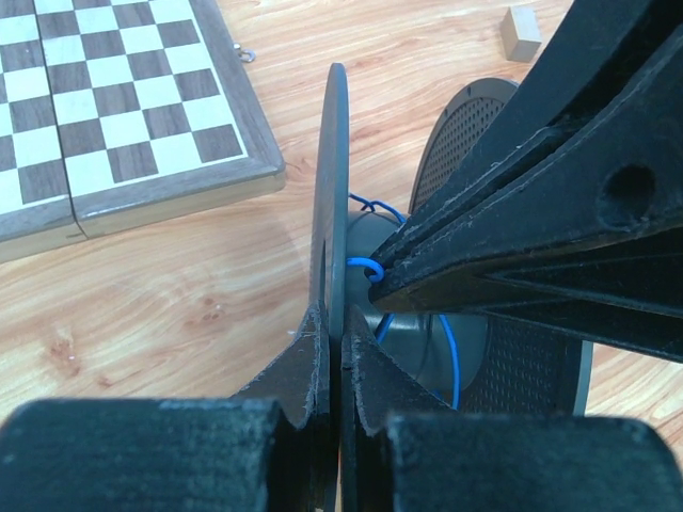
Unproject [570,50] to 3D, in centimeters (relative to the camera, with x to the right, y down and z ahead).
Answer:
(3.6, -3.2, 7.2)

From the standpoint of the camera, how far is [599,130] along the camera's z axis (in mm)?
64

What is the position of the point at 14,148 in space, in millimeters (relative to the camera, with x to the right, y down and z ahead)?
(-223, -73, 312)

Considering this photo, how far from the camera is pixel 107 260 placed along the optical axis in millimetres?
311

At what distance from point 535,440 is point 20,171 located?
1.187 ft

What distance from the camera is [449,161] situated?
0.713 ft

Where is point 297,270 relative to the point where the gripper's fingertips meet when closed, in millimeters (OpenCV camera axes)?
(-30, -9, 176)

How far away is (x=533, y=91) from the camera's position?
8.0 centimetres

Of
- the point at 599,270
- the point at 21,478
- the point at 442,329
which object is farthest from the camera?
the point at 442,329

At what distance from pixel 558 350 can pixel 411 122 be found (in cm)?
30.8

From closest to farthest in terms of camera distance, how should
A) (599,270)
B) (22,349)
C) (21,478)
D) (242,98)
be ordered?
(21,478) → (599,270) → (22,349) → (242,98)

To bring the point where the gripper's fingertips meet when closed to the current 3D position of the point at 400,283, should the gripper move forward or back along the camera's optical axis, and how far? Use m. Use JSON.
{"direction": "back", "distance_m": 0.038}

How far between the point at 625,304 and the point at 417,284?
42 millimetres

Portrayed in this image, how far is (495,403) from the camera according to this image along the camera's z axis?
6.47 inches

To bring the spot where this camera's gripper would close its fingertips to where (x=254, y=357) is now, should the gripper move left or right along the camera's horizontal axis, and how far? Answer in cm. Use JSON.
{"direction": "left", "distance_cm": 5.4}

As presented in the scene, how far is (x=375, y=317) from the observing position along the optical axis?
0.173 meters

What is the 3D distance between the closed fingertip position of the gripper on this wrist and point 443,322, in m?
0.048

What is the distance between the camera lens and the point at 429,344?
17.6 centimetres

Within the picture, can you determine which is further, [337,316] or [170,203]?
[170,203]

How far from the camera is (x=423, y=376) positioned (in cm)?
17.7

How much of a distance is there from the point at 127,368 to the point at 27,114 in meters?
0.199

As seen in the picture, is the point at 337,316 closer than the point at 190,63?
Yes

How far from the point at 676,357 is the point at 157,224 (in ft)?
1.016

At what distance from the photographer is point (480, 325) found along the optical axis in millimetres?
176

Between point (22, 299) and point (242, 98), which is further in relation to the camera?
point (242, 98)

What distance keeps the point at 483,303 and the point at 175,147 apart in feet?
0.916

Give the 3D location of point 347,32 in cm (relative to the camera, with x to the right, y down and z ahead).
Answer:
(0.6, -21.7, 44.7)
